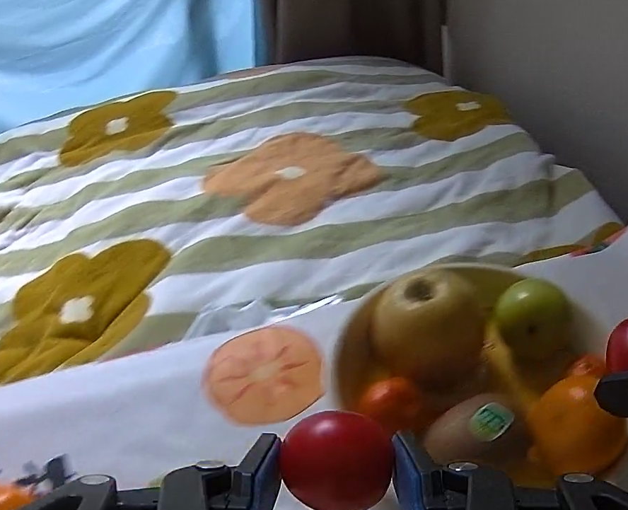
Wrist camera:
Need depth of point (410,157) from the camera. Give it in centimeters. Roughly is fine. Roughly 92 cm.
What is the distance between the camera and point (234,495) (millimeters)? Approximately 105 mm.
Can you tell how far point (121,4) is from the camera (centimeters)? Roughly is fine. Estimated at 132 cm.
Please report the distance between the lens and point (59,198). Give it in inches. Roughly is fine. Maybe 36 in.
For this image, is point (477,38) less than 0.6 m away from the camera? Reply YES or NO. NO.
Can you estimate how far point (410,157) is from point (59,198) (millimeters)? Estimated: 657 mm.
